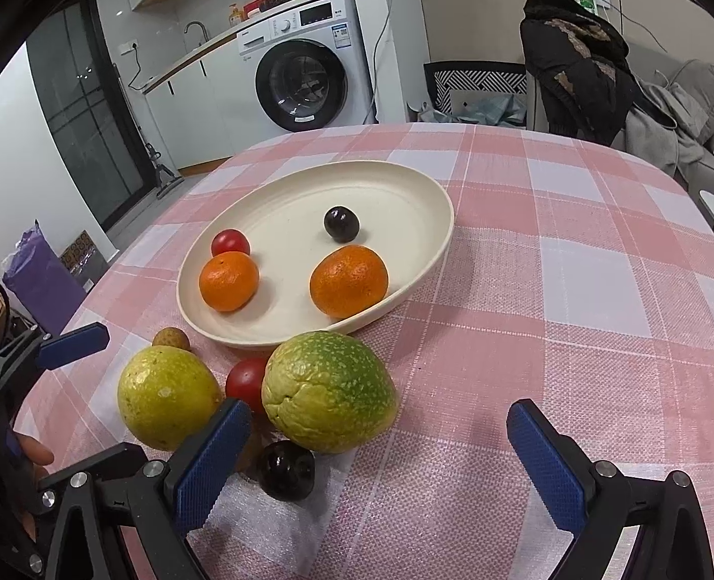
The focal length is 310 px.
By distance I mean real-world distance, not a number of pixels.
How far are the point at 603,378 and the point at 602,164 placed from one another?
0.292 m

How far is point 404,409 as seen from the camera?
0.429 ft

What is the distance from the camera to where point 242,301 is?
185 mm

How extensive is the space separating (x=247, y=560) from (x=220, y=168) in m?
0.512

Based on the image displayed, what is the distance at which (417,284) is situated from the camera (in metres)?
0.146

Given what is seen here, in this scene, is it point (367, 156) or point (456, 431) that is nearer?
point (456, 431)

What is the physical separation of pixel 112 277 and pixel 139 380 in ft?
0.961

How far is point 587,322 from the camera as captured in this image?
0.447ft

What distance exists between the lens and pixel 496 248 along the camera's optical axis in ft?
0.622

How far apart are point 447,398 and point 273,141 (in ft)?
1.683

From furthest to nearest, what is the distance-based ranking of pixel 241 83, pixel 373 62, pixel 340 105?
pixel 241 83 > pixel 340 105 > pixel 373 62

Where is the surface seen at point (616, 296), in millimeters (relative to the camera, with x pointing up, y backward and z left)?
(0, -141, -156)

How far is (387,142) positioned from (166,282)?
30.0 centimetres

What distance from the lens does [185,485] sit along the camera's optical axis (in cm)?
6.0

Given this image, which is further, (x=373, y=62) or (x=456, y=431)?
(x=373, y=62)

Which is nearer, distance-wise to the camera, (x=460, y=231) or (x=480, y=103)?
(x=460, y=231)

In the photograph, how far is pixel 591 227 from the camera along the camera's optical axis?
7.38 inches

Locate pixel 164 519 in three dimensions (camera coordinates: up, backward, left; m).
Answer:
(-0.049, -0.045, 0.044)

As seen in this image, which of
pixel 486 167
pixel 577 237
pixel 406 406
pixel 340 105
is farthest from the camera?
pixel 340 105

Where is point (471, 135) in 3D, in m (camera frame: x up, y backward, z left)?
(0.201, -0.344, -0.141)

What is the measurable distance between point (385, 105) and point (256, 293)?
125.1cm

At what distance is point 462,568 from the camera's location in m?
0.076

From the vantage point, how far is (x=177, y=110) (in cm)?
162.5
